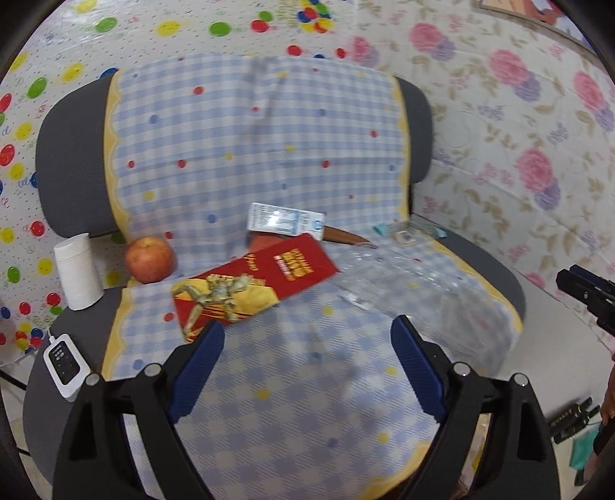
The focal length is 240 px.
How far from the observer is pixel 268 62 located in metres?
0.297

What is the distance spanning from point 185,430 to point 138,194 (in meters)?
0.317

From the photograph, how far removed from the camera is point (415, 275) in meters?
0.350

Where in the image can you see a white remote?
[65, 359]

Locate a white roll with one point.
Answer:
[78, 271]

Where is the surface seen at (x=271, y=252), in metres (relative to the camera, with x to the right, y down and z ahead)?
(-0.047, -0.010, 0.309)

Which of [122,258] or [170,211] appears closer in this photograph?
[170,211]

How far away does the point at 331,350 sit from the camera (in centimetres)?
23.1

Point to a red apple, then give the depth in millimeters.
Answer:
[150,259], 294 millimeters

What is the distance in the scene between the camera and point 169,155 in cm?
27.6

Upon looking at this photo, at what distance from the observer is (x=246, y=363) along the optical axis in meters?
0.211

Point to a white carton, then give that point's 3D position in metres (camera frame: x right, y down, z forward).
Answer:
[286,223], at (-0.029, -0.051, 0.329)

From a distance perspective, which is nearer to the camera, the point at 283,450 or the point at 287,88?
the point at 283,450

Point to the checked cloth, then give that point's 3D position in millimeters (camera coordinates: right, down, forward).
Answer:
[300, 392], at (-6, 115, 184)

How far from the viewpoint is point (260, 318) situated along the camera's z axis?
0.256m

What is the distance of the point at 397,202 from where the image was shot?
0.501 metres

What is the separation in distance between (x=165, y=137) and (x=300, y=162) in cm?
22.6

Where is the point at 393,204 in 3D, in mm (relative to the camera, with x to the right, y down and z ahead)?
(195, -126, 499)

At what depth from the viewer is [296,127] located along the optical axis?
13.90 inches

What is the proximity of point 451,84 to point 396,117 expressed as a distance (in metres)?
0.263

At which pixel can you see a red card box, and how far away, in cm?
(253, 287), 27.6 cm

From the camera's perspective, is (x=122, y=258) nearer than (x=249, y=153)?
No

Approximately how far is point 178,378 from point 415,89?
0.649 m
